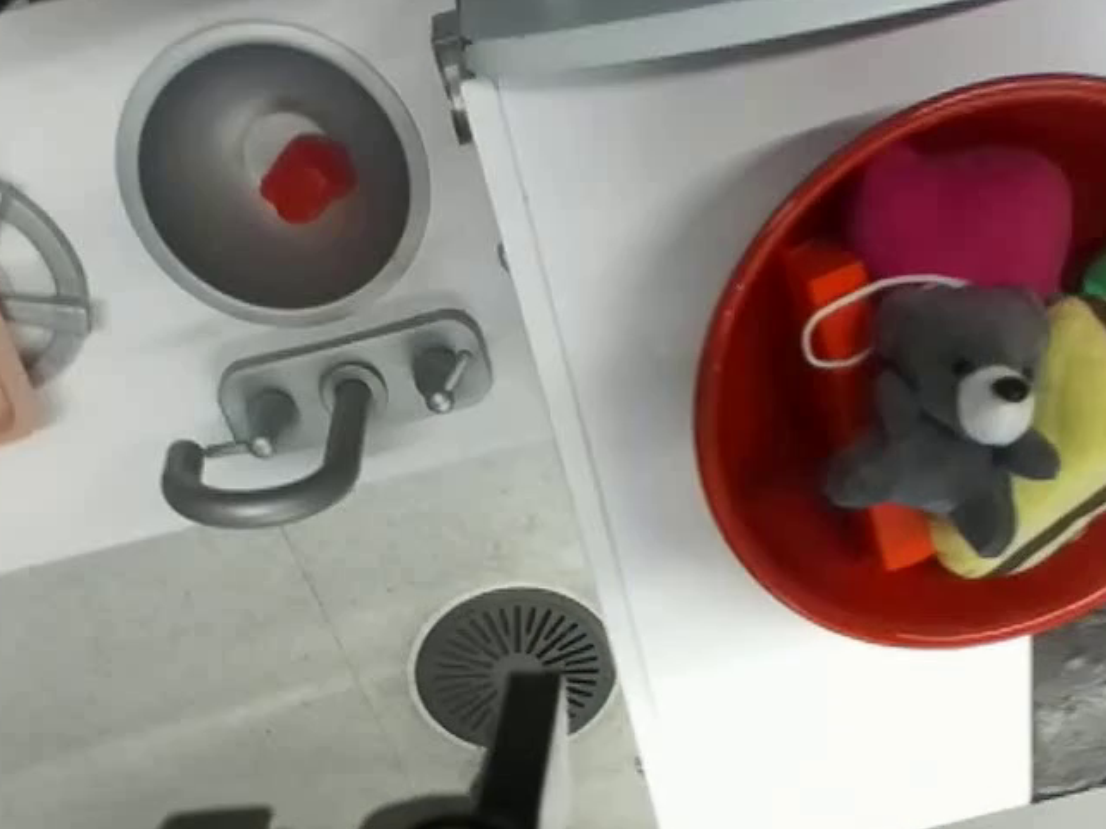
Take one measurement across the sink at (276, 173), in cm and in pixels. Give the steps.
True size ≈ 16.2 cm
Endpoints: (117, 173), (427, 173)
Size in pixels = 427 - 117 = 310 px
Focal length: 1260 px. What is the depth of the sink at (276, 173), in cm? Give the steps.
Distance from the camera = focal length · true size / size in pixels = 1260 · 16.2 / 310 = 65.8 cm
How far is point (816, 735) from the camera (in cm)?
44.4
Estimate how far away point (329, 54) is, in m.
0.657
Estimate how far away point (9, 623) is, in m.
1.319
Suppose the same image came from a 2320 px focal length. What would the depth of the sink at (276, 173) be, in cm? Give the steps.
Distance from the camera = focal length · true size / size in pixels = 2320 · 16.2 / 310 = 121.2 cm
